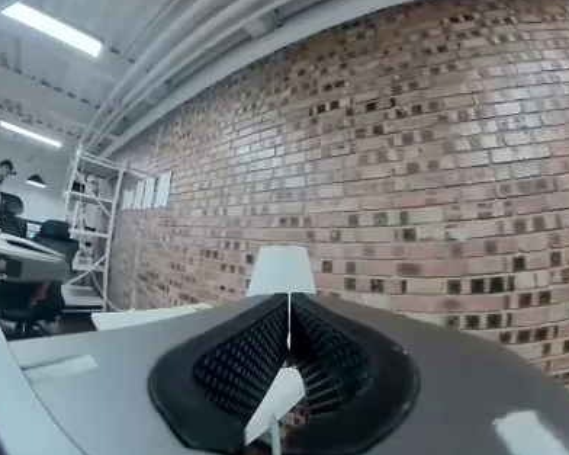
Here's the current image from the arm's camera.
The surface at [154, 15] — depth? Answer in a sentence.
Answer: Relative to the camera, the surface at [154, 15] sits at a depth of 126.1 cm.
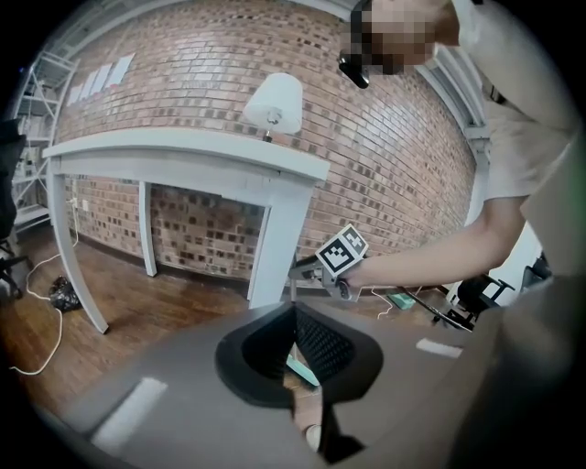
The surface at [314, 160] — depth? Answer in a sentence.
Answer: Relative to the camera, the surface at [314, 160] sits at a depth of 15.2 cm.
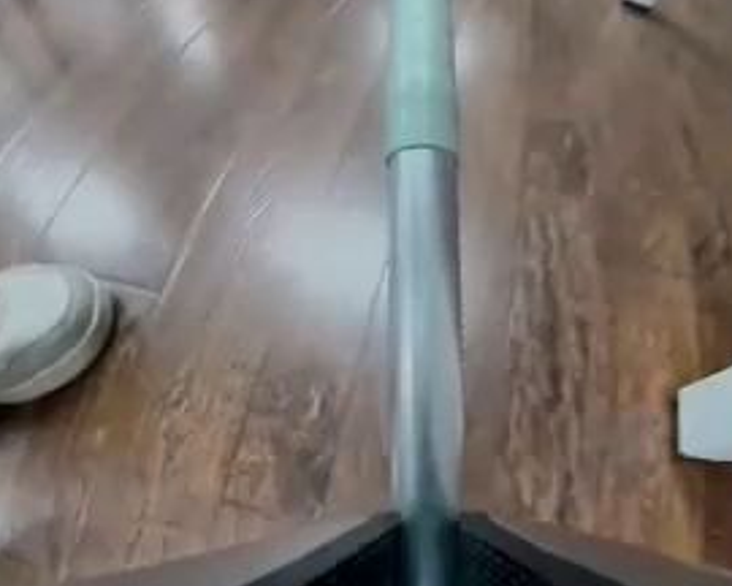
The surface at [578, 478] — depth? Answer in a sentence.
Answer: Relative to the camera, the surface at [578, 478] sits at a depth of 23.6 cm.
